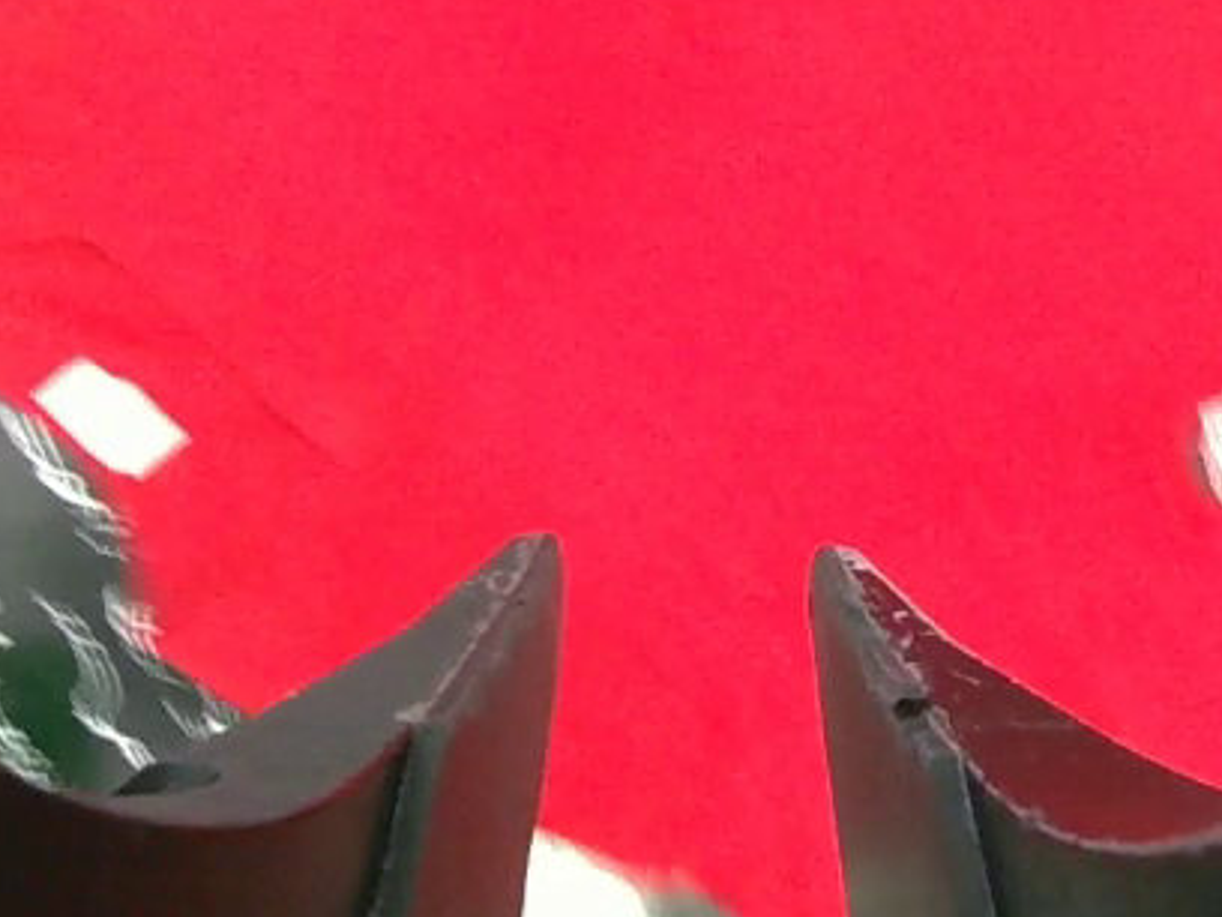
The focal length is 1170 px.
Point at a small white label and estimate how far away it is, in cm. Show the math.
Location: (118, 427)
Edge pixels: (57, 369), (160, 464)
Apparent span = √((160 − 57)² + (464 − 369)²) = 140 px
Real span ≈ 4.5 cm
Distance = focal length × real span ÷ apparent span = 1170 × 4.5 ÷ 140 = 37.6 cm
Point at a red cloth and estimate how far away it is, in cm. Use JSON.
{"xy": [705, 136], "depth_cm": 37.5}
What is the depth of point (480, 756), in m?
0.095
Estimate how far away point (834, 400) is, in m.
0.365
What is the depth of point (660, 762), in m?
0.351
